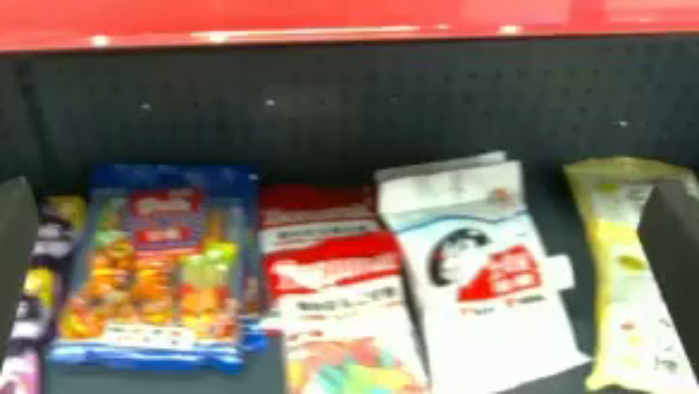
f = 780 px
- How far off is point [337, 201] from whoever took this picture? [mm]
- 794 millimetres
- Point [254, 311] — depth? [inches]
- 27.2 inches
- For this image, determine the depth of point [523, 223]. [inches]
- 29.1 inches
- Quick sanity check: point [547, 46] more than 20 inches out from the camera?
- yes
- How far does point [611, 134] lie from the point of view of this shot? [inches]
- 33.2 inches
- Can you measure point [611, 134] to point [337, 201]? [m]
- 0.297 metres
